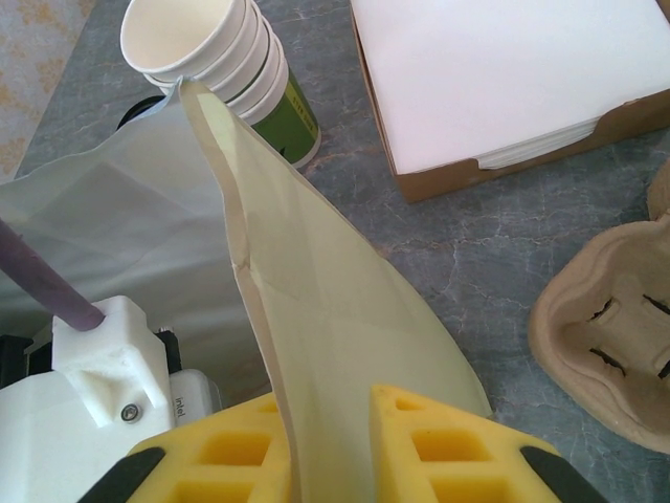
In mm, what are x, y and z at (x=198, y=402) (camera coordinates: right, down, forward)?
(-43, 48, 125)

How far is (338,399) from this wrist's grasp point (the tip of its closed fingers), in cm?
0.6

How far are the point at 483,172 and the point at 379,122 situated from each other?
9.0cm

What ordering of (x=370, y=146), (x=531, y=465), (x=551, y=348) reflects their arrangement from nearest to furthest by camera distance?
1. (x=531, y=465)
2. (x=551, y=348)
3. (x=370, y=146)

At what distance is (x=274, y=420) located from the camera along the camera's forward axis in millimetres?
72

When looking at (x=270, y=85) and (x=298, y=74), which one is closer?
(x=270, y=85)

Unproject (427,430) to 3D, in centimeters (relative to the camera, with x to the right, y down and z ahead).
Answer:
(1.5, 3.1, 6.9)

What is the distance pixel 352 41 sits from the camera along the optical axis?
1.383 ft

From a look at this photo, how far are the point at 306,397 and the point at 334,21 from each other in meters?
0.448

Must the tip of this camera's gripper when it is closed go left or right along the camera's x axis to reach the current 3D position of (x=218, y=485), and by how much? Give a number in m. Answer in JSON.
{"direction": "left", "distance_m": 0.017}

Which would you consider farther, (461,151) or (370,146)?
(370,146)

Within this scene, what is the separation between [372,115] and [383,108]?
0.210ft

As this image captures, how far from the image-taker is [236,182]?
0.301 feet

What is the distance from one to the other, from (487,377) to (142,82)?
0.523m

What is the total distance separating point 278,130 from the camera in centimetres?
33.5

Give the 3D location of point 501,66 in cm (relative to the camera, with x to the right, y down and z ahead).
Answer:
(12.2, -13.6, 30.5)

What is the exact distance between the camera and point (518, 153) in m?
0.298

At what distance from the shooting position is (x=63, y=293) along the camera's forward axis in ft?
0.324

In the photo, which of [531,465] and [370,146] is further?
[370,146]

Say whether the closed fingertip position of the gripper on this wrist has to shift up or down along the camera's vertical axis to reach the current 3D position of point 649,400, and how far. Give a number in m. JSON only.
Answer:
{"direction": "down", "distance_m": 0.049}

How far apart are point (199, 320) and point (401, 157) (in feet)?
0.607

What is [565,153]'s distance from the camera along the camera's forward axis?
1.019ft

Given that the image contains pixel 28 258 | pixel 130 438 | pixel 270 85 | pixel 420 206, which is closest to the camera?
pixel 28 258

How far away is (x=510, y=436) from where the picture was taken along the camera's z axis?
0.216ft

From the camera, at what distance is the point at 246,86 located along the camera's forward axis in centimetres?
28.1

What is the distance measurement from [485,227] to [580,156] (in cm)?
9.0

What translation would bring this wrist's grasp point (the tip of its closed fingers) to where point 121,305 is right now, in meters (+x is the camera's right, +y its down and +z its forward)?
(-0.061, -0.019, 0.020)
